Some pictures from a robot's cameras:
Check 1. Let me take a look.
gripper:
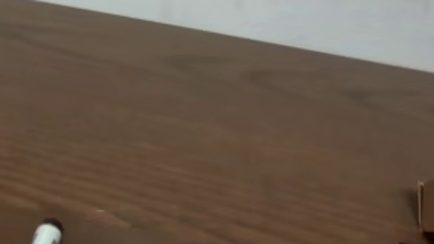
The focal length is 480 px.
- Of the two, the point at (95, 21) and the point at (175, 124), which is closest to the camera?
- the point at (175, 124)
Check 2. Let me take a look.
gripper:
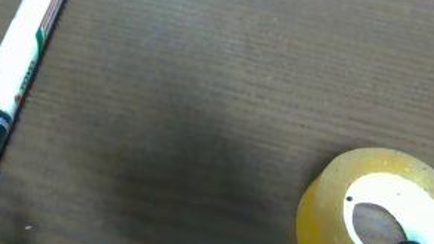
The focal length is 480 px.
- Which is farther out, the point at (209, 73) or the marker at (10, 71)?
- the point at (209, 73)
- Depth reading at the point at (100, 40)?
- 20.2 centimetres
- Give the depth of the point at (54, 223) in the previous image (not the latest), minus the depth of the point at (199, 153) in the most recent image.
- 12.5 centimetres
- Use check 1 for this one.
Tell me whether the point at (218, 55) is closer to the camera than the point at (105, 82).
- no
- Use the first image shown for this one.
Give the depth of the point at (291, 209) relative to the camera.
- 37.4 centimetres
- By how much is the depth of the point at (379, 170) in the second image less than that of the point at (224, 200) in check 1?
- 19.1 centimetres
